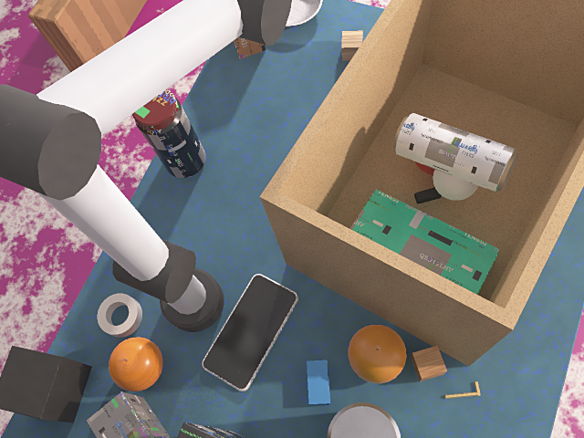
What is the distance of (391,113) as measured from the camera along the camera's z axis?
0.837 meters

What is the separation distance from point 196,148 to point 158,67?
39.2cm

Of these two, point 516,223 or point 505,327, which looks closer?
point 505,327

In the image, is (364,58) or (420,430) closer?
(364,58)

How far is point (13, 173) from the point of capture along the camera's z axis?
0.357m

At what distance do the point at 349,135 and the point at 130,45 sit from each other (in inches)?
13.68

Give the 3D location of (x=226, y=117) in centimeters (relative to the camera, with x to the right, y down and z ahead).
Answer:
(-9.9, -15.4, 87.0)

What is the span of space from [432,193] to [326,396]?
0.298m

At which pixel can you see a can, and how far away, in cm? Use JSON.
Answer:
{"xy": [455, 151], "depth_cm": 65.6}

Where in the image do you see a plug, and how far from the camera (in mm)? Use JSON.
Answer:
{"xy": [427, 195], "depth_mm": 769}

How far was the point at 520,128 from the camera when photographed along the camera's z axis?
0.805 metres

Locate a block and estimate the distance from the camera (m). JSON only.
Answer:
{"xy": [318, 382], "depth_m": 0.689}

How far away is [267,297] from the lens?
0.748 metres

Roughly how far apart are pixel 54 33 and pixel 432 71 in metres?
1.275

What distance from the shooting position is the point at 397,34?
67.8 centimetres

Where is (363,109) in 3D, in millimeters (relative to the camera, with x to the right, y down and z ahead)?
(87, -133, 700)

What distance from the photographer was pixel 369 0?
6.198 ft

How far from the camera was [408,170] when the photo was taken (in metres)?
0.800

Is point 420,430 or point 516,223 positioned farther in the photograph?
point 516,223

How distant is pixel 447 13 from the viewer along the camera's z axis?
747 millimetres
